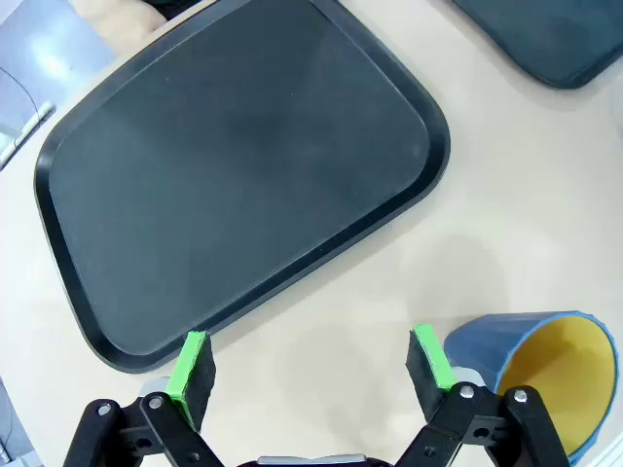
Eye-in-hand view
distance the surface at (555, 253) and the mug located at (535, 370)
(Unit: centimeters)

11.1 cm.

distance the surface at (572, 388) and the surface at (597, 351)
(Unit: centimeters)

3.1 cm.

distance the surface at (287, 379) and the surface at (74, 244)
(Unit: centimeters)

22.7 cm.

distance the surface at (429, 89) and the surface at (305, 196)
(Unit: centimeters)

13.8 cm.

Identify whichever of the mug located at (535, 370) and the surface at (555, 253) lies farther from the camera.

The surface at (555, 253).

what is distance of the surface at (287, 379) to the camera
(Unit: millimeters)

247 mm.

